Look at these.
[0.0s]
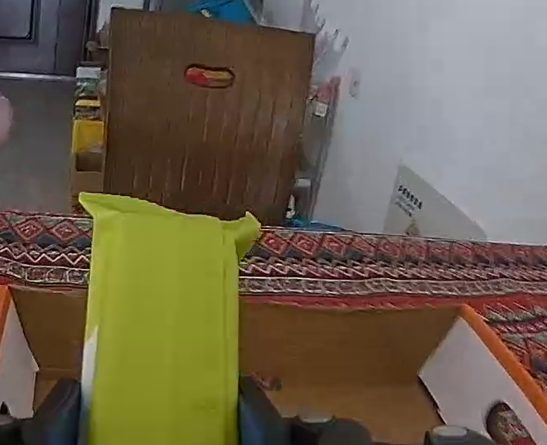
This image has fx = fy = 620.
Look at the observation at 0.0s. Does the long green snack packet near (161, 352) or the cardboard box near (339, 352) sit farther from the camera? the cardboard box
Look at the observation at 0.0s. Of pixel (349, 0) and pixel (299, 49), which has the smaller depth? pixel (299, 49)
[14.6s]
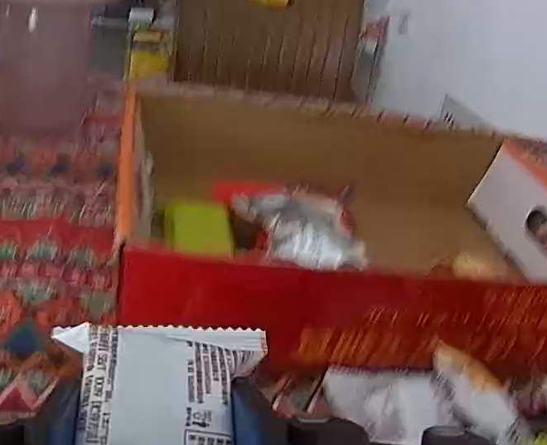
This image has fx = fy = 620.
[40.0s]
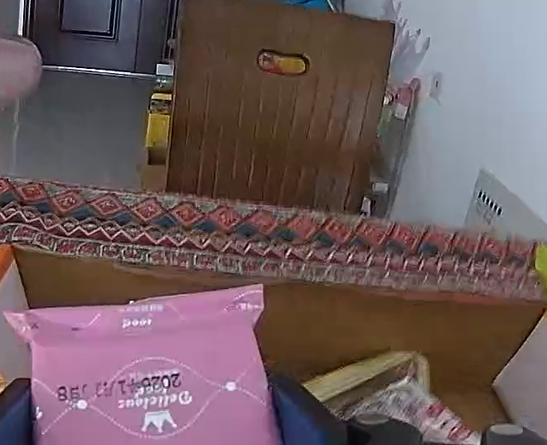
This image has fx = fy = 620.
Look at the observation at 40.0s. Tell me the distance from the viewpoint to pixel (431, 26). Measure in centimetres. ~193.0cm
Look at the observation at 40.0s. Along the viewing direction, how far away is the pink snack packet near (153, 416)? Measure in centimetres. ~12.7cm
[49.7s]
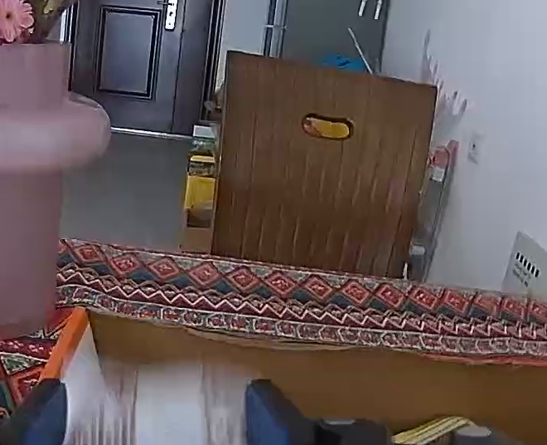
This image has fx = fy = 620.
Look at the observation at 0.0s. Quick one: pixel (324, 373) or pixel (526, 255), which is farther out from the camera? pixel (526, 255)
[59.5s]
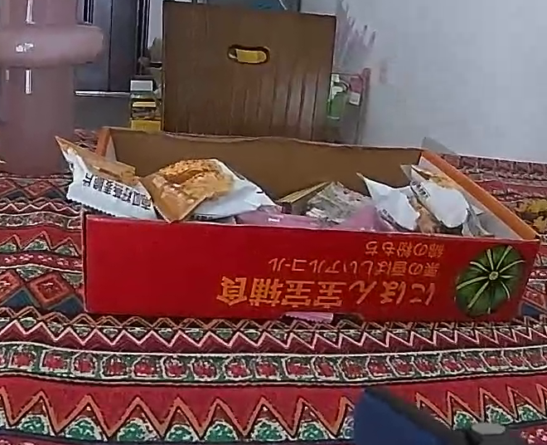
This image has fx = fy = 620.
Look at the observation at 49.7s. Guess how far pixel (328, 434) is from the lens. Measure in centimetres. ~10.2cm
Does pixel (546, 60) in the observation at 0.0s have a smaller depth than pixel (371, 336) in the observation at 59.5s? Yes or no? no
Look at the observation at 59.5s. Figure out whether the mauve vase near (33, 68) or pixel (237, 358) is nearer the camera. pixel (237, 358)
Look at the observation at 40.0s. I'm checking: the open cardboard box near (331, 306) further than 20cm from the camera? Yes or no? yes
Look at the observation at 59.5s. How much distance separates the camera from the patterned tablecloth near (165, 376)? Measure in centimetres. ~34.2cm
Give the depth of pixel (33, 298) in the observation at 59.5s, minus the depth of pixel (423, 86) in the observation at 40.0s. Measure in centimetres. -157.2cm
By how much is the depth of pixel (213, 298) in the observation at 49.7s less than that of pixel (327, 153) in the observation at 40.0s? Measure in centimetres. 63.0cm
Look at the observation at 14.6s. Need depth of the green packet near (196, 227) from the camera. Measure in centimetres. ~38.6cm
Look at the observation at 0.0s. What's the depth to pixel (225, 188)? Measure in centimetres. ~122.6cm
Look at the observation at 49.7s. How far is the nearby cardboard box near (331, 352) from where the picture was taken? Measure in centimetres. ~33.0cm
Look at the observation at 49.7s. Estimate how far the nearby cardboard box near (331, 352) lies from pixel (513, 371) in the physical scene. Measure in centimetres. ~11.6cm
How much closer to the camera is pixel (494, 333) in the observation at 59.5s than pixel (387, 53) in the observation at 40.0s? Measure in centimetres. 65.8cm
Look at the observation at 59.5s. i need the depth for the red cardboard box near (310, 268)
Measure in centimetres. ~40.0cm
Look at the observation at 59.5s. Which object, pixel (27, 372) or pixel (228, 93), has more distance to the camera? pixel (228, 93)
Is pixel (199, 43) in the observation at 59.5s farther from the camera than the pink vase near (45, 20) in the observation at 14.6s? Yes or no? yes
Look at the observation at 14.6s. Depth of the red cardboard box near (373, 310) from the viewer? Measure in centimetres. ~29.0cm
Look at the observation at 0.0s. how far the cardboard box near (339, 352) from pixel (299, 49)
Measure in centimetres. ~84.6cm
